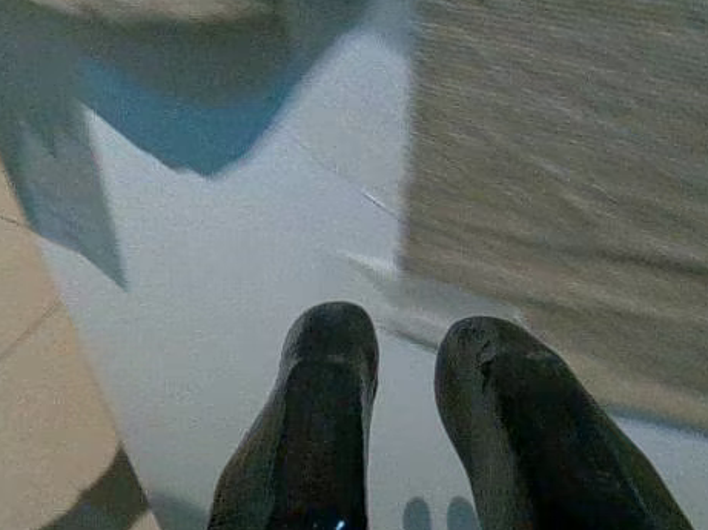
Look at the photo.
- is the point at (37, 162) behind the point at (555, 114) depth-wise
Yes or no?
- Yes.
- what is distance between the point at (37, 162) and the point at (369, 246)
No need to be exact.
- 16cm
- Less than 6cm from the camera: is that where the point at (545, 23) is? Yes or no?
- No.
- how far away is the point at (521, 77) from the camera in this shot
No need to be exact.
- Depth: 14cm.
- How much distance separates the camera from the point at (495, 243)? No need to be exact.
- 18cm from the camera.
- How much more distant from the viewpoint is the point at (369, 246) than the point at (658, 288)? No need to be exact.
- My estimate is 5cm.
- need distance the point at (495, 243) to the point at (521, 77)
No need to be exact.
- About 5cm apart.
